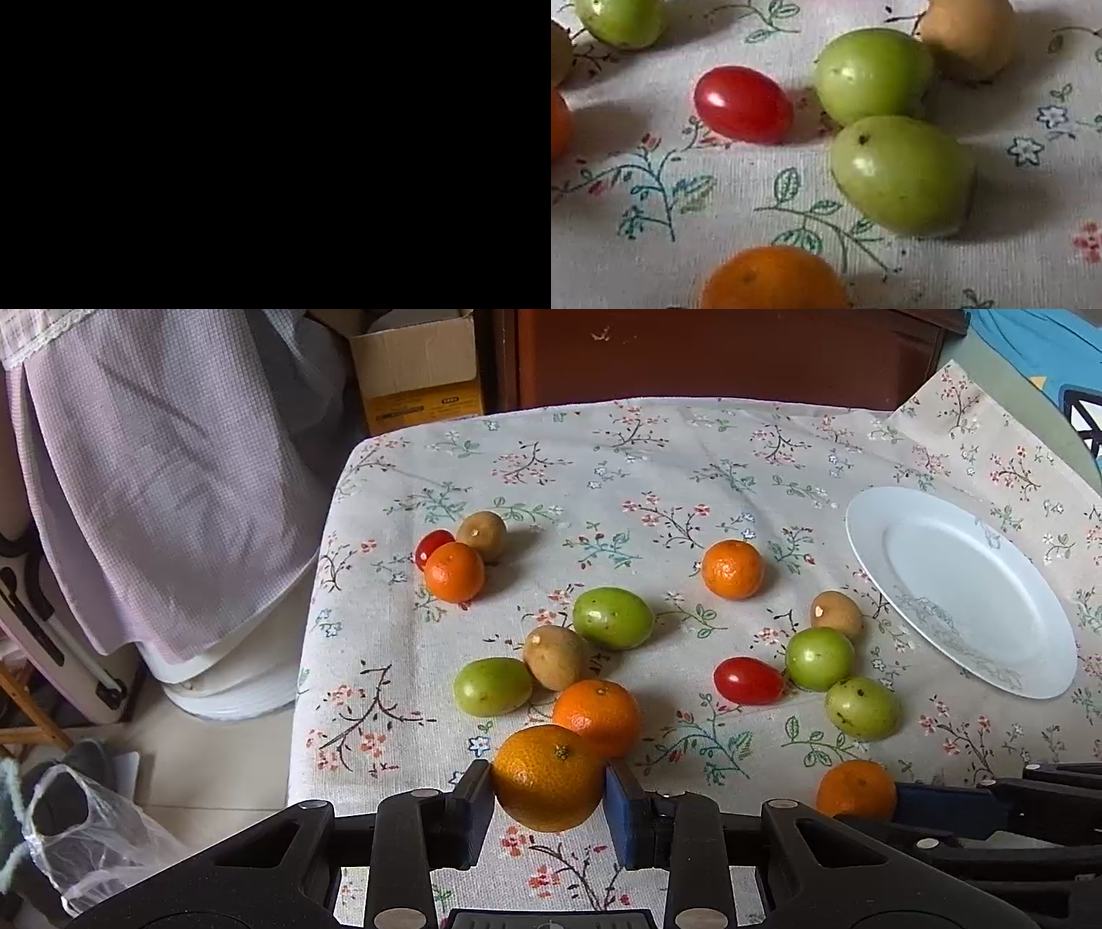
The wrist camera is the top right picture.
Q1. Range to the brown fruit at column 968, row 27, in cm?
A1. approximately 20.0 cm

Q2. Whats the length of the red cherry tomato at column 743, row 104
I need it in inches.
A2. approximately 1.2 in

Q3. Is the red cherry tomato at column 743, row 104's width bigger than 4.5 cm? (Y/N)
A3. N

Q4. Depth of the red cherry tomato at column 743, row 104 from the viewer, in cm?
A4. approximately 21.0 cm

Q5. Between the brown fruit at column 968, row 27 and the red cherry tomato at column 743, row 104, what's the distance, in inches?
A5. approximately 2.6 in

